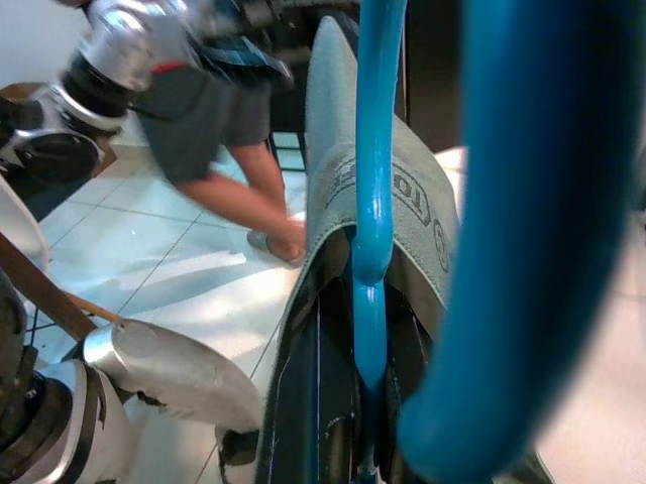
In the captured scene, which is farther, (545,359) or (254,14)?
(254,14)

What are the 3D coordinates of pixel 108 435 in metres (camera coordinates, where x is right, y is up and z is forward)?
(-0.187, -0.176, 0.357)

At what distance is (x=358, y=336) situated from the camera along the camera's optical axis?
7.0cm

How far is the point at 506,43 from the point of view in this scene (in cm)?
5.6

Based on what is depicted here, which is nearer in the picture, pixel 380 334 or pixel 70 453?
pixel 380 334

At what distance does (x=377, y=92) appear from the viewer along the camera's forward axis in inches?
2.82

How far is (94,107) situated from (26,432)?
26.3cm

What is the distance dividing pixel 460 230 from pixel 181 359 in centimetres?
48.4

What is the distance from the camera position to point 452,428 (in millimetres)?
69

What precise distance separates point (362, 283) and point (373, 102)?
0.106 ft

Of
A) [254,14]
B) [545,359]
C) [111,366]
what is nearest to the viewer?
[545,359]

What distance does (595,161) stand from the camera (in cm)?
5.6

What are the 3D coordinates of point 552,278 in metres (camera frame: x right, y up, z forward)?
(0.032, -0.006, 0.055)

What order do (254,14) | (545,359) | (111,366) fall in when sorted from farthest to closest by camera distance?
(111,366) > (254,14) > (545,359)

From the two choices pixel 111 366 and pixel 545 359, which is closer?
pixel 545 359

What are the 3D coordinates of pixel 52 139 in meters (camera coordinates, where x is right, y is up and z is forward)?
(-0.235, 0.084, 0.358)

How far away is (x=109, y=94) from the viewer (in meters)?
0.346

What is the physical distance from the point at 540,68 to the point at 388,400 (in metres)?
0.056

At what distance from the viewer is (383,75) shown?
0.072 meters

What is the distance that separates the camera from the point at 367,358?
0.069 m

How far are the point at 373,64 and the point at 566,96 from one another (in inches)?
1.22

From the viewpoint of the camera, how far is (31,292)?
0.654m

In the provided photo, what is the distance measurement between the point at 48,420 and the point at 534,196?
38.8 cm
